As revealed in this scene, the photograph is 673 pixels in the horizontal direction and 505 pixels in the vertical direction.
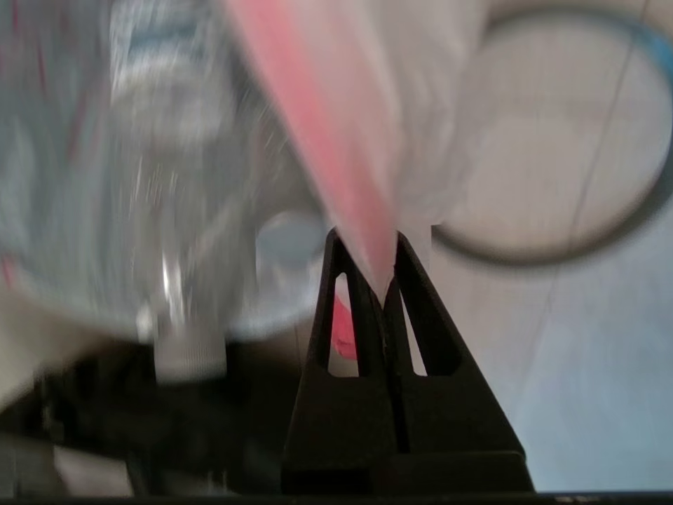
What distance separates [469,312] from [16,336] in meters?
0.721

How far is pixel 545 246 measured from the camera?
46.9 cm

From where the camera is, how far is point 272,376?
0.553 meters

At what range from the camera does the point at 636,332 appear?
0.509 metres

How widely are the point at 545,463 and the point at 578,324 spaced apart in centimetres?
28.7

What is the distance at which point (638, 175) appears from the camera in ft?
1.336

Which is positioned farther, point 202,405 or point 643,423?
point 643,423

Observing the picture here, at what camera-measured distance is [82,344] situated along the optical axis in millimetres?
708

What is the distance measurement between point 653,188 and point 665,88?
0.300 ft

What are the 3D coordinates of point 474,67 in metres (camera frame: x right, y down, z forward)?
(0.120, -0.160, 0.384)

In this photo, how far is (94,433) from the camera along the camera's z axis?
417mm

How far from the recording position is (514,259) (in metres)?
0.483

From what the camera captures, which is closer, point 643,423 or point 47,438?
point 47,438

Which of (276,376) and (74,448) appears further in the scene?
(276,376)

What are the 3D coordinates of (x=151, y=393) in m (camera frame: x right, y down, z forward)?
(-0.194, 0.148, 0.465)

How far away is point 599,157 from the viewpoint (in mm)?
405

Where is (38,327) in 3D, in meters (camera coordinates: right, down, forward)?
(-0.476, 0.119, 0.704)

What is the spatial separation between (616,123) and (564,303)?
0.210m

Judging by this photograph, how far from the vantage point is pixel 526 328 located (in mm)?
538

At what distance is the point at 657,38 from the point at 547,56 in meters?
0.078

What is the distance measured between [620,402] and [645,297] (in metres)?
0.178
